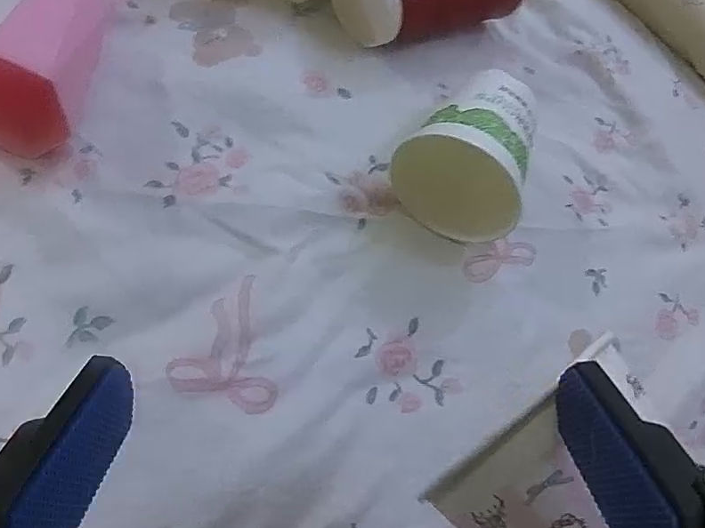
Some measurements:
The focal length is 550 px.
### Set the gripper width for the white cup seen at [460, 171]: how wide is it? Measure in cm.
The white cup seen at [460, 171]: about 6.4 cm.

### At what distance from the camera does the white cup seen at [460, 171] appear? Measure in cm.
Looks like 26.2 cm.

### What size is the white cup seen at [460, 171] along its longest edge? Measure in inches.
Probably 3.6 in.

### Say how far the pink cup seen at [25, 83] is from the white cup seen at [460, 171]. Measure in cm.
I'd say 20.8 cm.

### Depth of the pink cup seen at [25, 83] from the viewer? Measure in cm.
Roughly 21.0 cm from the viewpoint.

